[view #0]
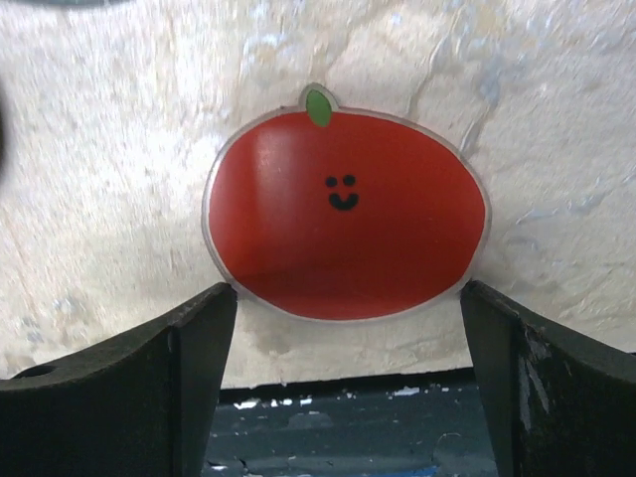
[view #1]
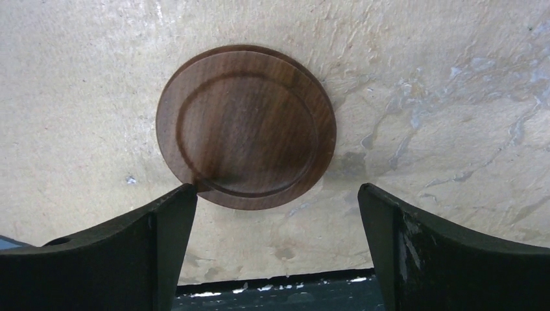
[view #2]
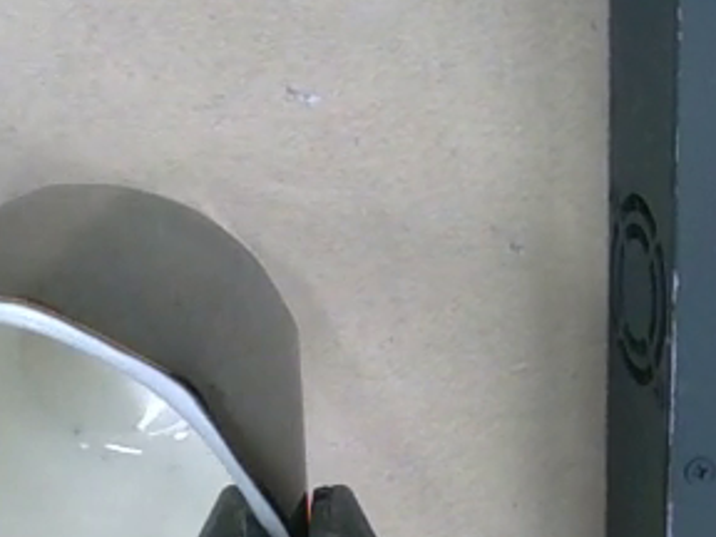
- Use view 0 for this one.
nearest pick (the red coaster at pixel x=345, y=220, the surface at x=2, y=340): the red coaster at pixel x=345, y=220
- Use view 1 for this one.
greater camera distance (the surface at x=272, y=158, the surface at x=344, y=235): the surface at x=344, y=235
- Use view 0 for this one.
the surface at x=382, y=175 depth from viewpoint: 125 mm
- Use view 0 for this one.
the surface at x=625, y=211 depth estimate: 126 mm
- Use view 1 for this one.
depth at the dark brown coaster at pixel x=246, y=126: 138 mm
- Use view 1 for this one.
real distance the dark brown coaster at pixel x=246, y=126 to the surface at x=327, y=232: 91 mm
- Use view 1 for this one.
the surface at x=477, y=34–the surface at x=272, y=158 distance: 108 mm
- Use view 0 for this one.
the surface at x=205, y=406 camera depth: 121 mm
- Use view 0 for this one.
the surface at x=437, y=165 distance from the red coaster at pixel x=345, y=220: 32 mm
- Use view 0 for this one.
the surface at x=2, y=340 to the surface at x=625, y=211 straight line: 231 mm
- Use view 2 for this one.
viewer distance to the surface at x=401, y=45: 226 mm
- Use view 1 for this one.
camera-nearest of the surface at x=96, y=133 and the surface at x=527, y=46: the surface at x=527, y=46
